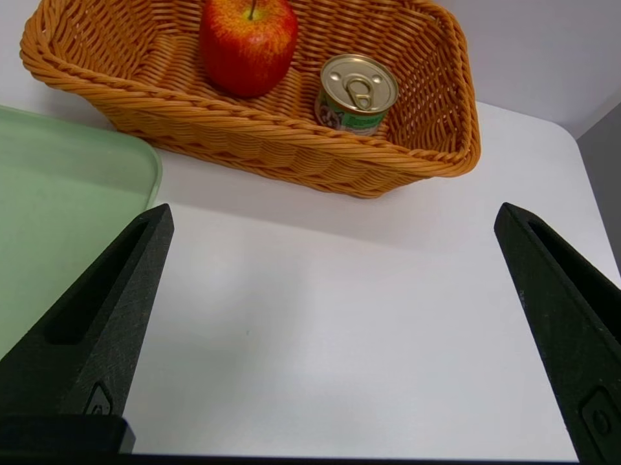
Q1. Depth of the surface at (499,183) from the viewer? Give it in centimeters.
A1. It's roughly 40.8 cm from the lens.

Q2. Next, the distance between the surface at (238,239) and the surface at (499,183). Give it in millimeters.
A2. 261 mm or so.

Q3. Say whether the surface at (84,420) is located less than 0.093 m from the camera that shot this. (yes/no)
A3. Yes

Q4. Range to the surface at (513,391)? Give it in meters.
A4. It's 0.300 m away.

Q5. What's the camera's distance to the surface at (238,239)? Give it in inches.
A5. Somewhere near 12.0 in.

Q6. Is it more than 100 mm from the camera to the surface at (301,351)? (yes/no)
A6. Yes

